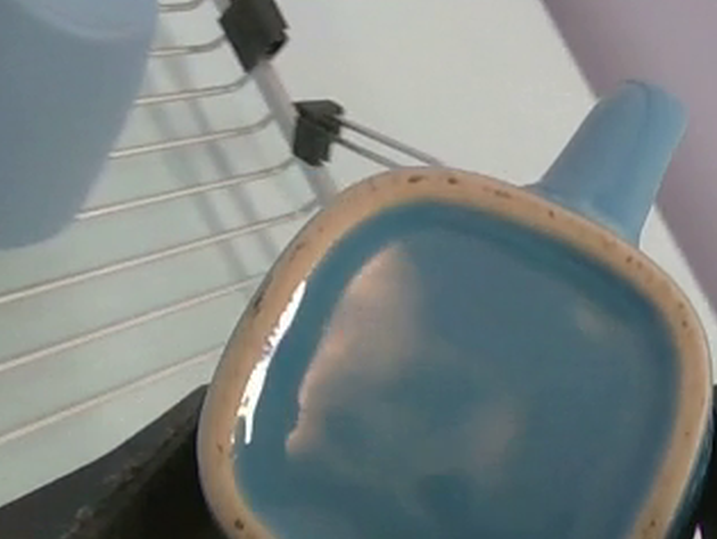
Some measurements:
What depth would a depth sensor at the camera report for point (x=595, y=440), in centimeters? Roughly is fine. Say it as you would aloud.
nine centimetres

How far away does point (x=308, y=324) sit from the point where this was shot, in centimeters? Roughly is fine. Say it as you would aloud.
ten centimetres

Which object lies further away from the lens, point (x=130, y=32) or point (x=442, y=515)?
point (x=130, y=32)

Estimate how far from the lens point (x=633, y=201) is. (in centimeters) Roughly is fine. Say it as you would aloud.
twelve centimetres

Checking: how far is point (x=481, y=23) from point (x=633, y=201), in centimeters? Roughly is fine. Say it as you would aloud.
sixty-one centimetres

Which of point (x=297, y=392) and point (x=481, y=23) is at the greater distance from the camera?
point (x=481, y=23)

